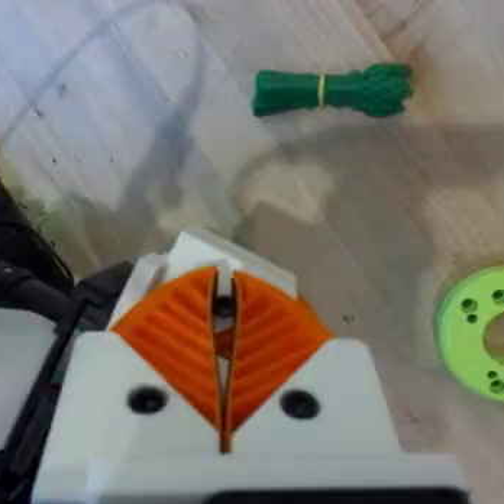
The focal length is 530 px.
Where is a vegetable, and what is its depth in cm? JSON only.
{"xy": [332, 90], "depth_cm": 32.7}
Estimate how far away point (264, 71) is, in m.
0.343
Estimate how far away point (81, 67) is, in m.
0.388
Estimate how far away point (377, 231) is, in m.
0.358
